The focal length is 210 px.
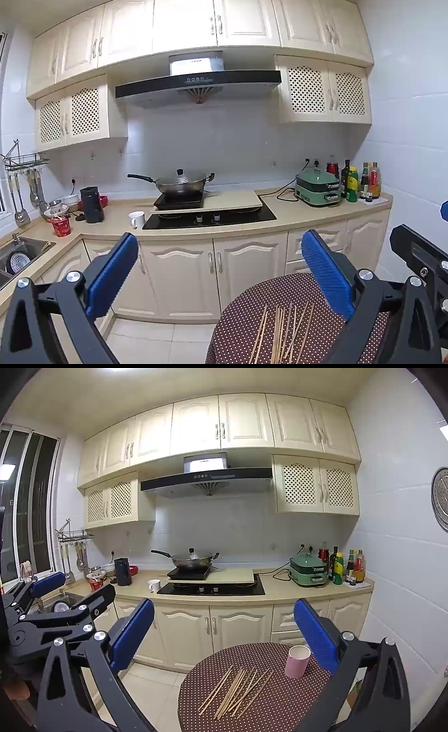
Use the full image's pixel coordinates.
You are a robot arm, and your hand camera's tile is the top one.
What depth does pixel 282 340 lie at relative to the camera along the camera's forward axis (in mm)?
428

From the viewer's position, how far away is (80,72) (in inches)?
35.82

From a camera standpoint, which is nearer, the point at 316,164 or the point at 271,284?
the point at 271,284

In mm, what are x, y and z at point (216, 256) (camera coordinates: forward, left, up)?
(1035, 35, -394)

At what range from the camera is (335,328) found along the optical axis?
0.424 meters

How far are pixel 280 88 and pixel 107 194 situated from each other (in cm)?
151.8

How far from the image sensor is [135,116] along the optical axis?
1388mm

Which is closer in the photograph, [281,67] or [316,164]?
[281,67]

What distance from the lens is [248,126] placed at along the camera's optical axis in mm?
1449

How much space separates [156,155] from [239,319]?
1235mm

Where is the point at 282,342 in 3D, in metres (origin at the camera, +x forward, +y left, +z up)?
(0.423, -0.164, -0.442)

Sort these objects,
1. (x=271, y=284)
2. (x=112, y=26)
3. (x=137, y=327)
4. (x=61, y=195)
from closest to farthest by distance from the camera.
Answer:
1. (x=271, y=284)
2. (x=112, y=26)
3. (x=137, y=327)
4. (x=61, y=195)

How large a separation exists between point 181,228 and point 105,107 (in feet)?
2.866

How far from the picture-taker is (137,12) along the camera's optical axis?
84.3 centimetres

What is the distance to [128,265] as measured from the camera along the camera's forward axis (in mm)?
100

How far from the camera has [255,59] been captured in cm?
113.7

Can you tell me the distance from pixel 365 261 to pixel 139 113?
1.976m

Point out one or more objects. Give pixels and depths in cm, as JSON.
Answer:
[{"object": "chopsticks", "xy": [280, 336], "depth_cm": 44.3}]
